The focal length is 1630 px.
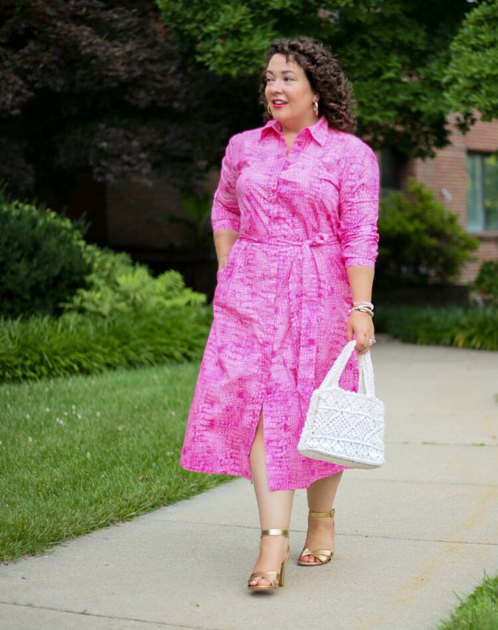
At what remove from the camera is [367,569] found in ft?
20.6

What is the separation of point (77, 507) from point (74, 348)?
6.86m

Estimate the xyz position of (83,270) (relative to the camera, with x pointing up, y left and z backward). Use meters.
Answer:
(0.44, 1.65, -16.22)

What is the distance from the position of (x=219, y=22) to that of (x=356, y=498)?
9.15 m

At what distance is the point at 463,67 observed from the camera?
15596 mm

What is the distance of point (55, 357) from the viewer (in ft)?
45.2

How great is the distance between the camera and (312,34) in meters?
17.6

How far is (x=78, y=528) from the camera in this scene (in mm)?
7017

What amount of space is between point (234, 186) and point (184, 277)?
17141 mm

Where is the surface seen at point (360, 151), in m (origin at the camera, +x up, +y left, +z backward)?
(0.62, -0.42, -6.17)

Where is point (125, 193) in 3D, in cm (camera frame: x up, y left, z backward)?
(191, 194, -2566)

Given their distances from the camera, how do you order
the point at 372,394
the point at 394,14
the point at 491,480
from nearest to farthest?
the point at 372,394 < the point at 491,480 < the point at 394,14

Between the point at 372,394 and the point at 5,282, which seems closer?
the point at 372,394

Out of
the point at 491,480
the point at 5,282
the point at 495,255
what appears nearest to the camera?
the point at 491,480

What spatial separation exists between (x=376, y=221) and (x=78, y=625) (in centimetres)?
195

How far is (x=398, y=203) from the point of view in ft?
88.2

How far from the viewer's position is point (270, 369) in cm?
597

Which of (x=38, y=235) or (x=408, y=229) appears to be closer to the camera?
(x=38, y=235)

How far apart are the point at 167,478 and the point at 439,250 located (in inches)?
738

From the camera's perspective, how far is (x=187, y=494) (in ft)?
26.9

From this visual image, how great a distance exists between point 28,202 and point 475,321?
557cm

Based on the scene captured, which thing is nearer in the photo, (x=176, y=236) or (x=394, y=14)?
(x=394, y=14)

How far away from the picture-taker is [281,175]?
19.8 ft
